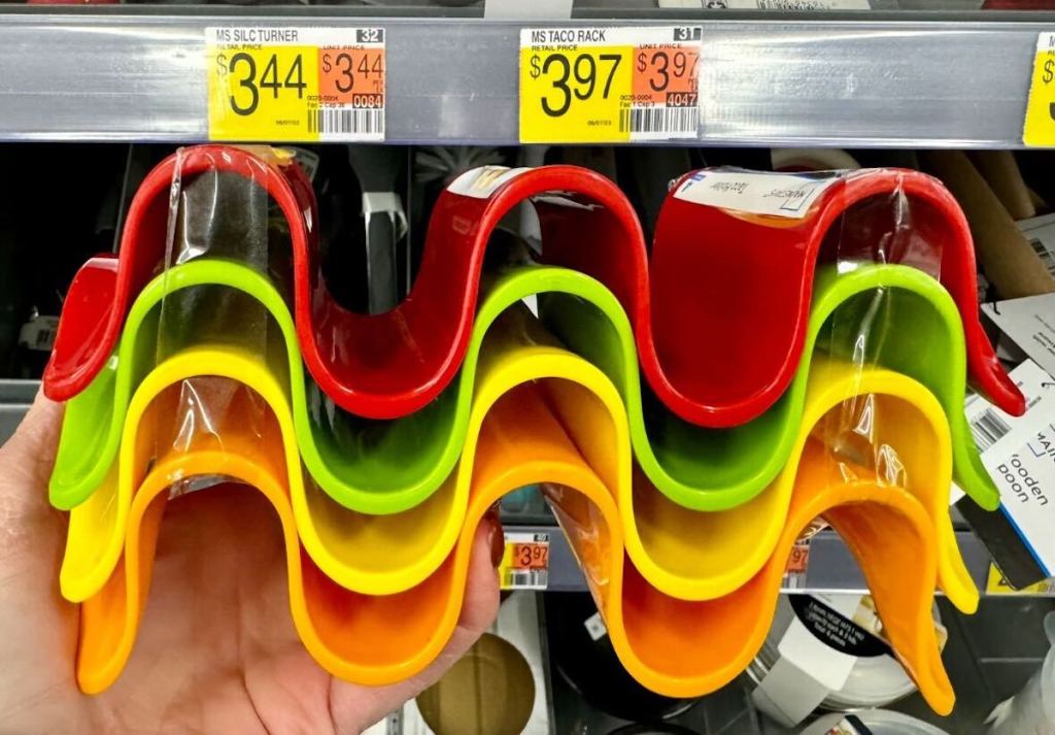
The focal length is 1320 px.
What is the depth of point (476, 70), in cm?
32.6
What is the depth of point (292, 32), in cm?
32.4
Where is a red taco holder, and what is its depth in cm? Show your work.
Pixel: (583, 227)
Edges: (74, 287), (967, 287)
Size in the image = 967 - 74 = 893 px
True size ≈ 19.2 cm
Distance = focal length · true size / size in the image = 1320 · 19.2 / 893 = 28.4 cm
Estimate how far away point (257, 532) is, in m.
0.372
